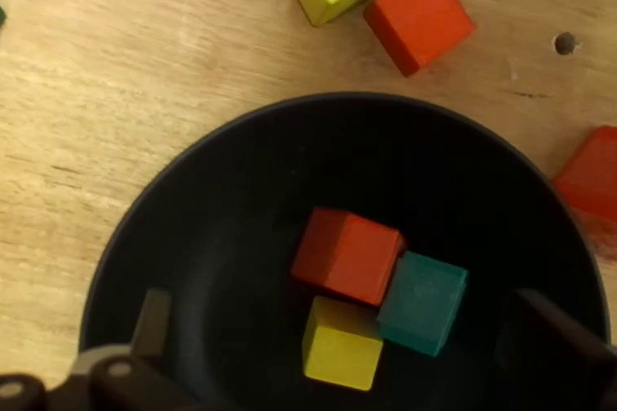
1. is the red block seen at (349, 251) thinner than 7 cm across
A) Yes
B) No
A)
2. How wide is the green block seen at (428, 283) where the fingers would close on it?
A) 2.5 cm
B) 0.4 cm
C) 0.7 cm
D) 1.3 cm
A)
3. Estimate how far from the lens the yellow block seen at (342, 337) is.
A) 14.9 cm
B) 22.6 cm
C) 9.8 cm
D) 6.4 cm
B)
